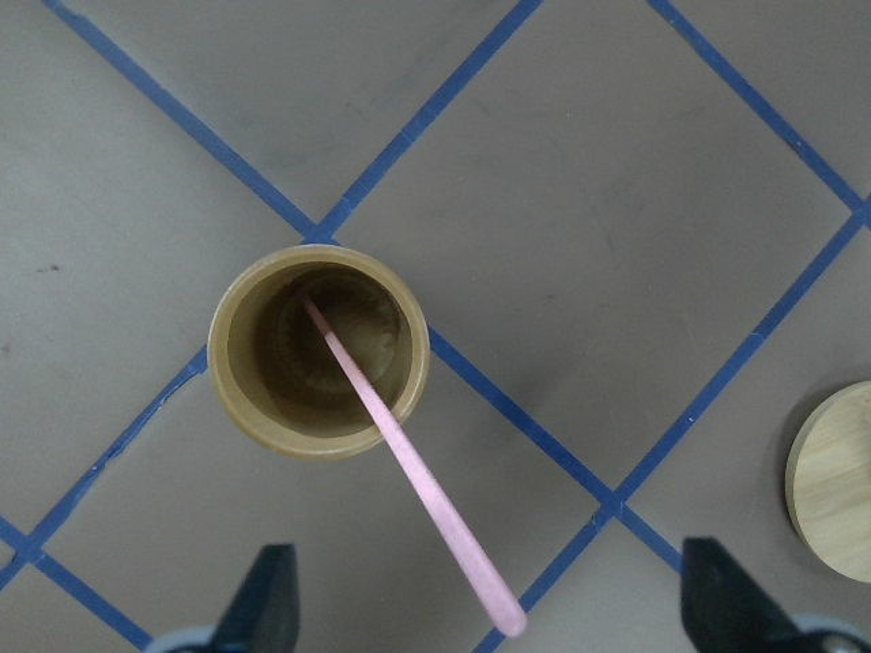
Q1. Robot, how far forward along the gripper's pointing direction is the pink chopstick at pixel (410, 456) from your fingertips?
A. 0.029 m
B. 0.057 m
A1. B

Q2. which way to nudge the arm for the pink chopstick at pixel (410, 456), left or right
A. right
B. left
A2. B

